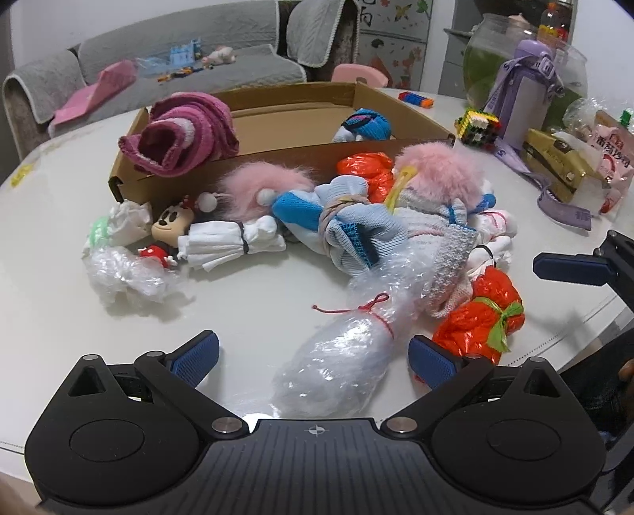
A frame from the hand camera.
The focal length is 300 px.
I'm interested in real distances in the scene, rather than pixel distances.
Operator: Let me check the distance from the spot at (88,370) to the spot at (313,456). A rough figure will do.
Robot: They're about 8 cm apart.
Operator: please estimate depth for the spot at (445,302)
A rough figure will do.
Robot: Roughly 15 cm from the viewpoint.
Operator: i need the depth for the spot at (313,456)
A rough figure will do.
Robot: Looks like 5 cm.
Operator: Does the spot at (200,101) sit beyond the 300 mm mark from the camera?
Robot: no
